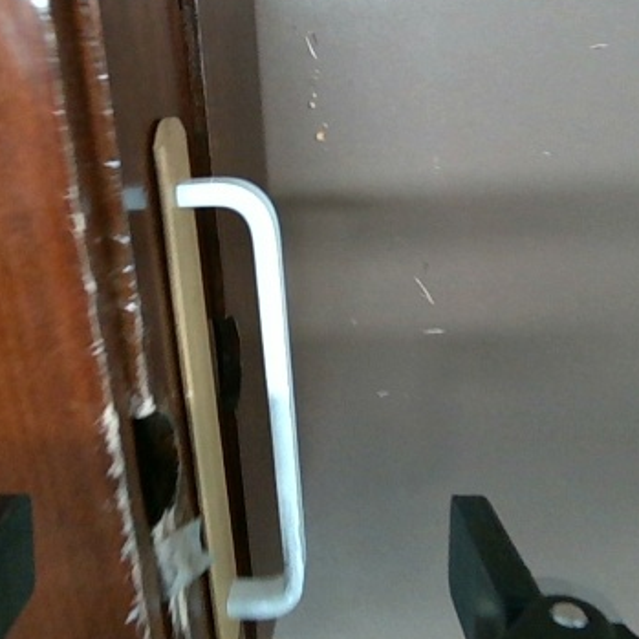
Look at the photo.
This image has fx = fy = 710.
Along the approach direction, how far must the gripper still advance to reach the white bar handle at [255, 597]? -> About 3.6 inches.
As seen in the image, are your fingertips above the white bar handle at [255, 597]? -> Yes.
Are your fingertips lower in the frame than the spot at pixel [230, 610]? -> No.
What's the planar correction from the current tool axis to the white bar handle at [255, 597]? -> 0.1 inches to the left / 3.0 inches down.
